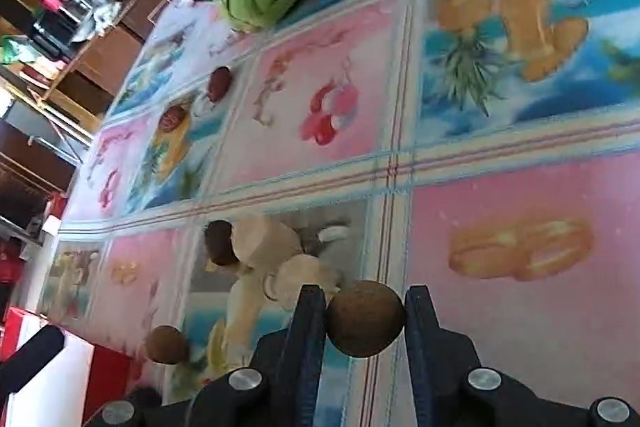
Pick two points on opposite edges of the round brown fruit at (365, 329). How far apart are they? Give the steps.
Real size ≈ 2.2 cm
Opposite edges: (365, 280), (365, 358)
Size in the image = 358 - 280 = 78 px
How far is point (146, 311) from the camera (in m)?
0.255
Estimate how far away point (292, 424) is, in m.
0.070
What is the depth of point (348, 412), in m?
0.150
